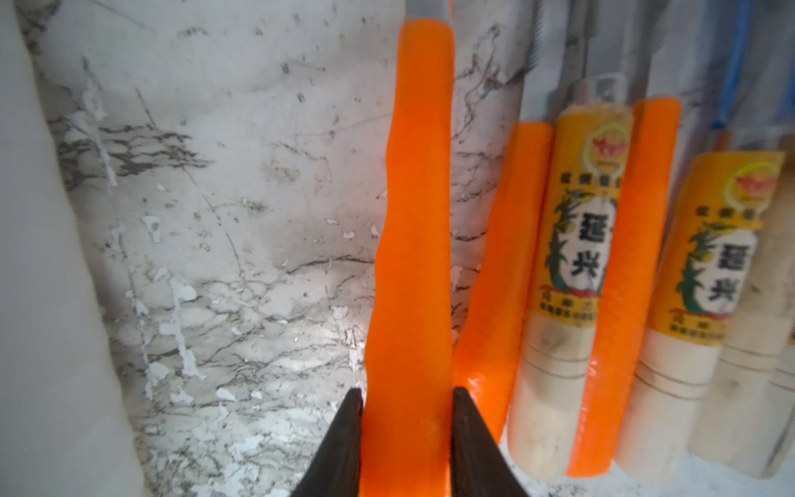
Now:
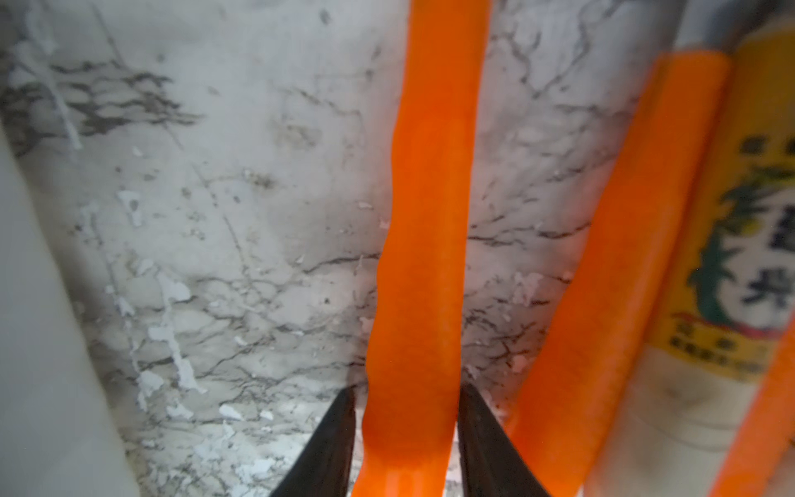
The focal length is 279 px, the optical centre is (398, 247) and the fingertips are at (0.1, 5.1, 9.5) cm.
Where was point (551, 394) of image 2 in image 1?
[472, 353]
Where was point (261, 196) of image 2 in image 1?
[255, 217]
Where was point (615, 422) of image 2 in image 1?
[518, 369]
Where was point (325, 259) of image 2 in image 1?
[303, 262]
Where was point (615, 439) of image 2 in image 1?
[518, 382]
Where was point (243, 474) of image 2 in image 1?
[235, 452]
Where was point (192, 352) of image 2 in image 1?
[195, 343]
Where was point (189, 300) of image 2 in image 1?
[194, 300]
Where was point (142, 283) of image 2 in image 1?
[156, 287]
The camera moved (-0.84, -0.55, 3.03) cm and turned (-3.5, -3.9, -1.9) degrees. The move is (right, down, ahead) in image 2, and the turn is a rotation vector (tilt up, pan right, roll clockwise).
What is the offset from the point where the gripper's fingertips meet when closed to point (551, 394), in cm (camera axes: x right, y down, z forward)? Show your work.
In image 1: (472, 353)
Lens distortion: small
Without the rotation = (472, 353) rotated by (3.5, 3.9, 1.9) degrees = (488, 338)
Shift in x = 488 - 551 = -63 px
Pixels from centre = 488 - 398 = 90 px
Depth = (focal length * move right - pixels from centre * move ahead) / shift = (279 * (-0.84) - 90 * 3.03) / (-63) = (-234.36 - 272.7) / (-63) = -507.06 / (-63) = 8.0 cm
Right of the camera ~ 4.4 cm
Down from the camera ~ 4.0 cm
Offset = (right, down, depth) - fingertips = (4.4, 4.0, 8.0) - (0.1, 5.1, 9.5) = (4.3, -1.1, -1.5) cm
Between the fingers? maybe
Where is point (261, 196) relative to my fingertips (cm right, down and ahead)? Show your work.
In image 1: (255, 217)
Lens distortion: small
Without the rotation = (255, 217) rotated by (3.5, 3.9, 1.9) degrees = (278, 197)
Shift in x = 278 - 261 = 17 px
Pixels from centre = 278 - 398 = -120 px
Depth = (focal length * move right - pixels from centre * move ahead) / shift = (279 * (-0.84) - (-120) * 3.03) / 17 = (-234.36 - (-363.6)) / 17 = 129.24 / 17 = 7.6 cm
Right of the camera = (x - centre x) * depth / focal length = (261 - 398) * 7.6 / 279 = -3.7 cm
Down from the camera = (y - centre y) * depth / focal length = (196 - 247) * 7.6 / 279 = -1.4 cm
Offset = (right, down, depth) - fingertips = (-3.7, -1.4, 7.6) - (0.1, 5.1, 9.5) = (-3.8, -6.5, -1.9) cm
Between the fingers? no
